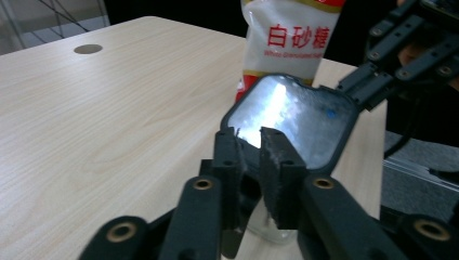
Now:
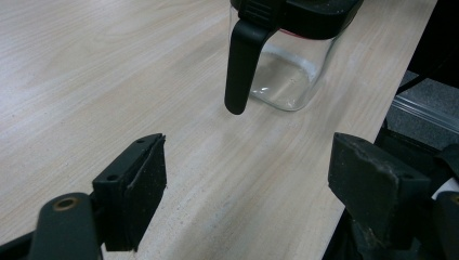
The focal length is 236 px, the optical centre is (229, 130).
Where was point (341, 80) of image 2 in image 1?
hidden
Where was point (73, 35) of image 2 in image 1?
[58, 166]
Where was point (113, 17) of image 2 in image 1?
[100, 140]
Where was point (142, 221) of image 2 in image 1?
on the gripper
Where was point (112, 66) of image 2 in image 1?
[101, 203]
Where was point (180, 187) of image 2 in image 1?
out of view
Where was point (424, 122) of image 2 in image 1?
[397, 175]
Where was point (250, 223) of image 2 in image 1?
out of view
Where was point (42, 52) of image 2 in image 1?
[24, 193]
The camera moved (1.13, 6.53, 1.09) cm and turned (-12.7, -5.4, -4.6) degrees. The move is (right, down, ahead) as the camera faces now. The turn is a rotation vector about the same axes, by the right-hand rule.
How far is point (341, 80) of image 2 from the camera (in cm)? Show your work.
Match in image 1: hidden, so can't triangulate
Estimated depth ≈ 21.9 cm
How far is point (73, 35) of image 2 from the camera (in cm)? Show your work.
Match in image 1: (58, 166)
Lens distortion: small
With the camera's turn undone = (58, 166) rotated by (12.7, 5.4, 4.6) degrees = (90, 101)
Parallax in y = 101 - 35 = 66 px
Pixels from centre = 101 - 130 = -29 px
Depth = (focal length · move down - pixels from centre · move ahead) / parallax = (236 · 6.53 - (-29) · 1.09) / 66 = (1541.08 - (-31.61)) / 66 = 1572.69 / 66 = 23.8 cm
